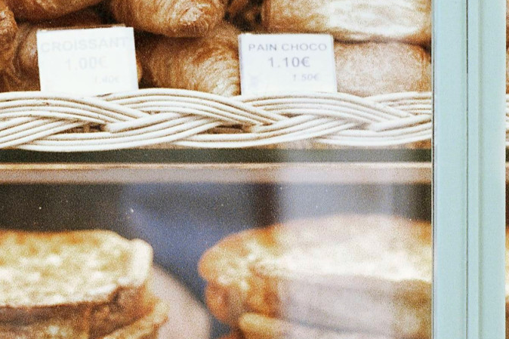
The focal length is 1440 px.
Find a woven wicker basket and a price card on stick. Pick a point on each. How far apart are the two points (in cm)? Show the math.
Woven wicker basket: at (266, 120), depth ≈ 94.4 cm
Price card on stick: at (286, 63), depth ≈ 97.5 cm
Gap across the image ≈ 4.3 cm
Depth gap = 97.5 - 94.4 = 3.1 cm
Total distance = sqrt(gap across the image^2 + depth gap^2) = sqrt(4.3^2 + 3.1^2) = 5.3 cm
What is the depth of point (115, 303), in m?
1.02
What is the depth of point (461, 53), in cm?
85.3
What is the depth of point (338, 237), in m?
1.04
